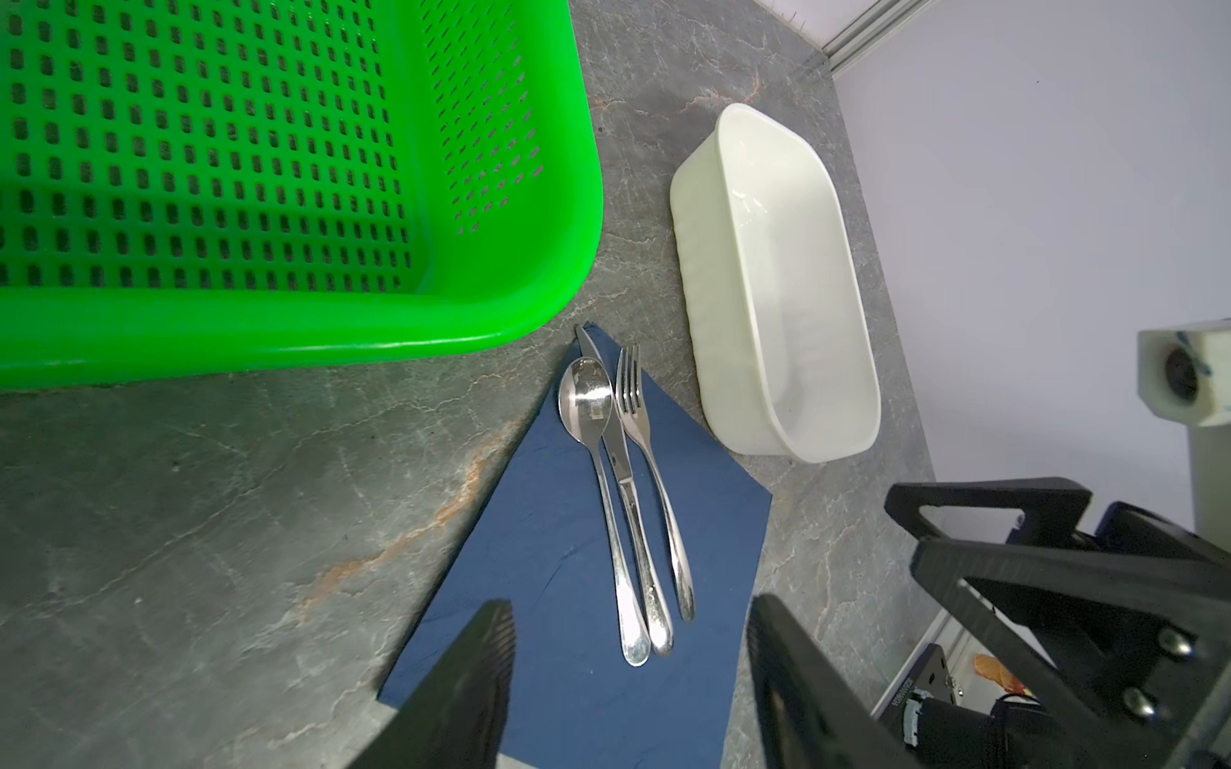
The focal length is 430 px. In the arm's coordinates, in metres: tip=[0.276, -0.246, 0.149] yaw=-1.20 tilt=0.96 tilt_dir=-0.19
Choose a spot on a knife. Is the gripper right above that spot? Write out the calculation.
Knife: pixel (613, 436)
Going straight down, the gripper lands at: (619, 628)
Error right in the image ~ 0.094 m
Error up in the image ~ 0.069 m
Image right, in the arm's axes = (cos(yaw), sin(yaw)) = (cos(-1.20), sin(-1.20)) = (0.362, -0.932)
Image up, in the arm's axes = (-sin(yaw), cos(yaw)) = (0.932, 0.362)
Move = error right * image right + error up * image up = 0.094 * (0.362, -0.932) + 0.069 * (0.932, 0.362) = (0.098, -0.063) m
Goal = tip + move = (0.276, -0.246) + (0.098, -0.063) = (0.374, -0.309) m
Distance to move = sqrt(0.098**2 + (-0.063)**2) = 0.117 m
Lined up (within 0.02 m)? 0.117 >= 0.02, so no
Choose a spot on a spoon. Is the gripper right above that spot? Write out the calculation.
Spoon: pixel (587, 398)
Going straight down, the gripper lands at: (619, 628)
Error right in the image ~ 0.075 m (measured parallel to the ground, though from here the point appears left of the landing spot)
Error up in the image ~ 0.087 m
Image right, in the arm's axes = (cos(yaw), sin(yaw)) = (cos(-1.20), sin(-1.20)) = (0.362, -0.932)
Image up, in the arm's axes = (-sin(yaw), cos(yaw)) = (0.932, 0.362)
Move = error right * image right + error up * image up = 0.075 * (0.362, -0.932) + 0.087 * (0.932, 0.362) = (0.108, -0.038) m
Goal = tip + move = (0.276, -0.246) + (0.108, -0.038) = (0.384, -0.284) m
Distance to move = sqrt(0.108**2 + (-0.038)**2) = 0.114 m
Lined up (within 0.02 m)? 0.114 >= 0.02, so no
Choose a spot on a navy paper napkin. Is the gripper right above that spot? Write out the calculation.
Navy paper napkin: pixel (596, 711)
Going straight down, the gripper lands at: (619, 628)
Error right in the image ~ 0.088 m (measured parallel to the ground, though from here the point appears left of the landing spot)
Error up in the image ~ -0.068 m
Image right, in the arm's axes = (cos(yaw), sin(yaw)) = (cos(-1.20), sin(-1.20)) = (0.362, -0.932)
Image up, in the arm's axes = (-sin(yaw), cos(yaw)) = (0.932, 0.362)
Move = error right * image right + error up * image up = 0.088 * (0.362, -0.932) + (-0.068) * (0.932, 0.362) = (-0.032, -0.107) m
Goal = tip + move = (0.276, -0.246) + (-0.032, -0.107) = (0.244, -0.353) m
Distance to move = sqrt((-0.032)**2 + (-0.107)**2) = 0.112 m
Lined up (within 0.02 m)? 0.112 >= 0.02, so no
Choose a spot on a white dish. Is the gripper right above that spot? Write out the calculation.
White dish: pixel (767, 268)
Going straight down, the gripper lands at: (619, 628)
Error right in the image ~ 0.270 m
Error up in the image ~ 0.237 m
Image right, in the arm's axes = (cos(yaw), sin(yaw)) = (cos(-1.20), sin(-1.20)) = (0.362, -0.932)
Image up, in the arm's axes = (-sin(yaw), cos(yaw)) = (0.932, 0.362)
Move = error right * image right + error up * image up = 0.270 * (0.362, -0.932) + 0.237 * (0.932, 0.362) = (0.319, -0.166) m
Goal = tip + move = (0.276, -0.246) + (0.319, -0.166) = (0.595, -0.412) m
Distance to move = sqrt(0.319**2 + (-0.166)**2) = 0.360 m
Lined up (within 0.02 m)? 0.360 >= 0.02, so no
